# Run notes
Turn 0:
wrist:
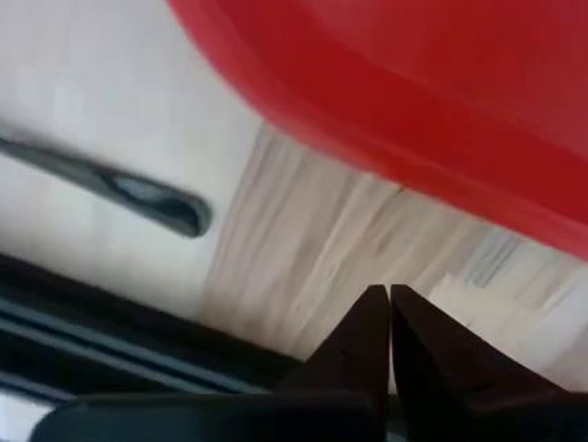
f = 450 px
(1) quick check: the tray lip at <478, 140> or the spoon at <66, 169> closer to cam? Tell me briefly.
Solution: That would be the tray lip.
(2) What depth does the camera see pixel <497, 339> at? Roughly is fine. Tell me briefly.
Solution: Approximately 17 cm.
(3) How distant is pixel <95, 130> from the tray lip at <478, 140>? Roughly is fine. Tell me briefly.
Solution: About 12 cm, straight-line.
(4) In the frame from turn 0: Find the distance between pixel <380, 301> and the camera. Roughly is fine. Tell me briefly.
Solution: Depth: 9 cm.
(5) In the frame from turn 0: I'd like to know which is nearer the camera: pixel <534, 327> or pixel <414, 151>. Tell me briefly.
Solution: Pixel <414, 151>, by the look of it.
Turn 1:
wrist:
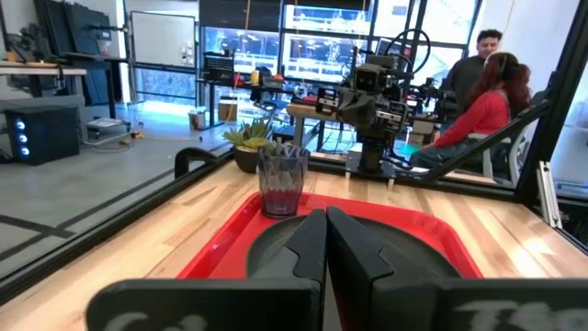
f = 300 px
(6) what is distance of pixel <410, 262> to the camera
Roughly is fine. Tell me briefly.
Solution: Around 6 cm.
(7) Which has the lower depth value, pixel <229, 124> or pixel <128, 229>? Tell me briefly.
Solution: Closer: pixel <128, 229>
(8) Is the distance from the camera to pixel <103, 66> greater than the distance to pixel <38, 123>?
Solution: yep
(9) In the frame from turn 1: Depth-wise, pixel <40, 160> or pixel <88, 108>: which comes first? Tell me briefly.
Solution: pixel <40, 160>
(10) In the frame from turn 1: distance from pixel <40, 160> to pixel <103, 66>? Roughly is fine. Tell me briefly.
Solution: Roughly 145 cm.
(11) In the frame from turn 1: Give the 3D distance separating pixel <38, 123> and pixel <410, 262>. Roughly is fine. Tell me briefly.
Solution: ~338 cm
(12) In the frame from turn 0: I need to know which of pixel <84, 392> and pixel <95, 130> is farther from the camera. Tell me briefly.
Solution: Pixel <84, 392> is the more distant one.
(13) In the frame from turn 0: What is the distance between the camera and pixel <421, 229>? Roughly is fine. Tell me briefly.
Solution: Estimated at 15 cm.
